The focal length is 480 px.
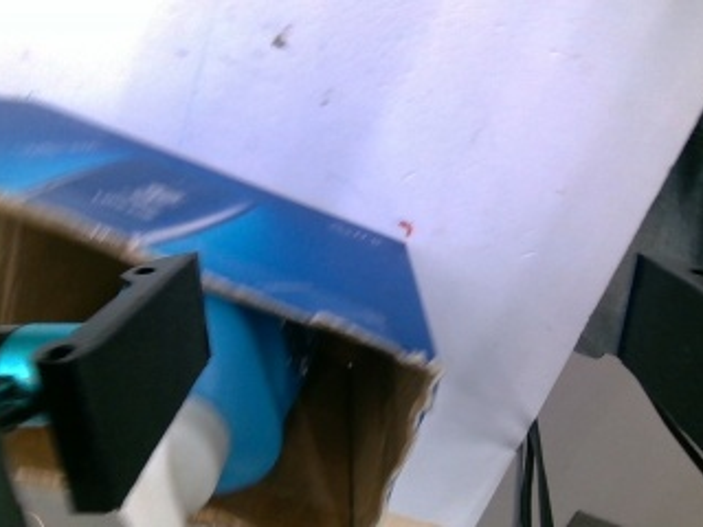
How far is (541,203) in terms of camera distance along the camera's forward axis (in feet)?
1.001

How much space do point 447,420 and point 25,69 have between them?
0.356m

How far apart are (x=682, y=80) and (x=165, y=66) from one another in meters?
0.313

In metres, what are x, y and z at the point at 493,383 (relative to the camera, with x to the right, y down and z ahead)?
(0.103, 0.087, 0.342)

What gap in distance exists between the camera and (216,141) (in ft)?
0.974

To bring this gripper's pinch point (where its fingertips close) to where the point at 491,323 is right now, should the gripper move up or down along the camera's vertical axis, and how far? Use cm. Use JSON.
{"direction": "down", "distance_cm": 3.5}

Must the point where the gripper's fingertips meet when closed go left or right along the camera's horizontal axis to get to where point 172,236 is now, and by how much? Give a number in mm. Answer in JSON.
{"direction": "left", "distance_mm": 79}

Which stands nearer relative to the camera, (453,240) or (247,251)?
(247,251)

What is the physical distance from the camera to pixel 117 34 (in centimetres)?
28.1

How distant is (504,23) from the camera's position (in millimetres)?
276

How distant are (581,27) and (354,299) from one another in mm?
225

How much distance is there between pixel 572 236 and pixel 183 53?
0.268 metres

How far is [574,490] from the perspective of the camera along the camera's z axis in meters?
1.094

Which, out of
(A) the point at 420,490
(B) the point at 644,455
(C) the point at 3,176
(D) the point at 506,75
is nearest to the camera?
(C) the point at 3,176

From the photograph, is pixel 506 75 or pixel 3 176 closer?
pixel 3 176

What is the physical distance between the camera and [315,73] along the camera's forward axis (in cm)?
28.5

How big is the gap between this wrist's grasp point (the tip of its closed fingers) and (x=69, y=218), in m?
0.115

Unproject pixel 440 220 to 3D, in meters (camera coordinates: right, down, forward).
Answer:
(0.058, -0.028, 0.309)

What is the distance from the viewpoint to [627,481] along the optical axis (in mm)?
1078

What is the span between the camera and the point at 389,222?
310 millimetres

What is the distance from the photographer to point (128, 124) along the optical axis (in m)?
0.295

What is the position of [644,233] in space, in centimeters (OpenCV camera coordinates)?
(25.1, -2.5, 39.5)

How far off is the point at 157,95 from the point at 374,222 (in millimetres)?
152

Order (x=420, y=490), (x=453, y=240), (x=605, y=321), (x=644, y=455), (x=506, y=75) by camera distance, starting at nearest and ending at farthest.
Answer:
(x=506, y=75), (x=453, y=240), (x=420, y=490), (x=605, y=321), (x=644, y=455)

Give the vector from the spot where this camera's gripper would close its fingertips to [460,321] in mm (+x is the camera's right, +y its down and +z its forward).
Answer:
(61, 33, 216)

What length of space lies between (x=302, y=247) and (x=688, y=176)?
37.2 centimetres

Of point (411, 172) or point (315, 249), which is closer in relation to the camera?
point (315, 249)
